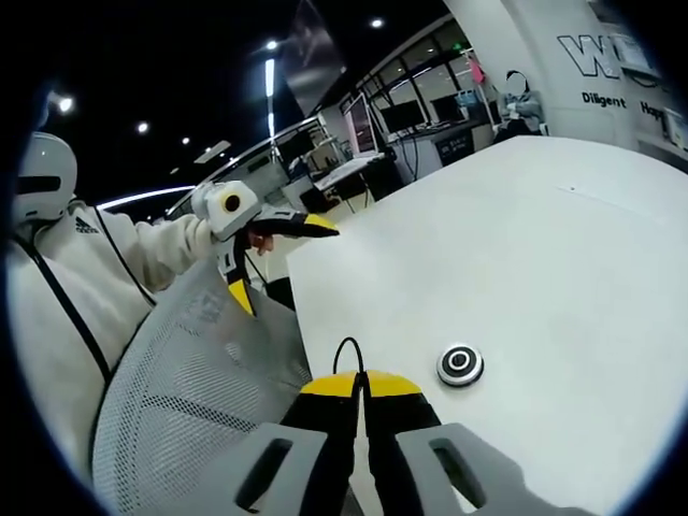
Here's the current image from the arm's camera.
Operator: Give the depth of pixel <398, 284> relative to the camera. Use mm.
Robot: 326
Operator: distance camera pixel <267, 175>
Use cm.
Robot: 456.1
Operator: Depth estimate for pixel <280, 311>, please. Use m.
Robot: 0.370
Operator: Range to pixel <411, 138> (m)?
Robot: 2.037
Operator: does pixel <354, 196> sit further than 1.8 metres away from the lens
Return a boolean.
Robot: True
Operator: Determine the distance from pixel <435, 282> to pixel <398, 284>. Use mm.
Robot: 57
